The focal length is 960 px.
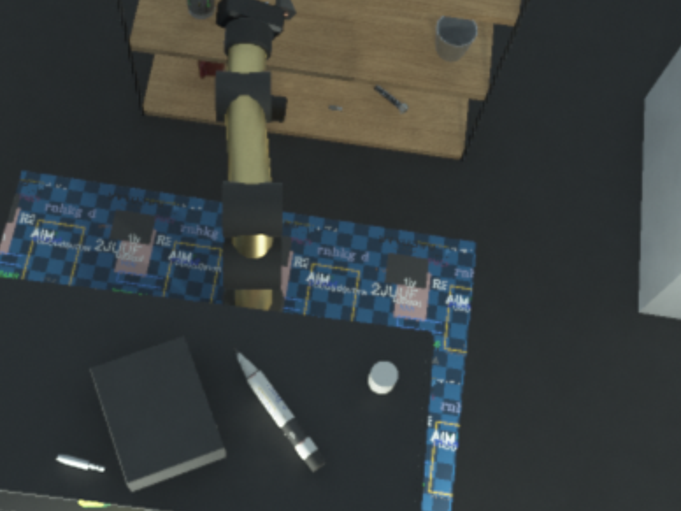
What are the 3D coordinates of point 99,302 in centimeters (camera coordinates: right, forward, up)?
(-21.4, 83.8, -4.2)

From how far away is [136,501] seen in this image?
77.3 centimetres

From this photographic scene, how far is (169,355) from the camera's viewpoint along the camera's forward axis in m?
0.79

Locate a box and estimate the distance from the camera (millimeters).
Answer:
[157, 413], 768 millimeters

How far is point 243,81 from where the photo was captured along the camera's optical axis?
1.35 metres

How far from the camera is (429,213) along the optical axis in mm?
2287

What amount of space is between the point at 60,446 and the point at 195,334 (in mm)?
148

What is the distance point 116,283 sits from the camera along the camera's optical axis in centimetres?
148.5

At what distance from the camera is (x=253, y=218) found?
1.25 metres

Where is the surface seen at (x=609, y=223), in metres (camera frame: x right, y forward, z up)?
(0.640, 2.314, 0.074)

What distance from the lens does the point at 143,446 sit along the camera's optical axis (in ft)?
2.48

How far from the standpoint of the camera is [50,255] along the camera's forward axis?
1.49m
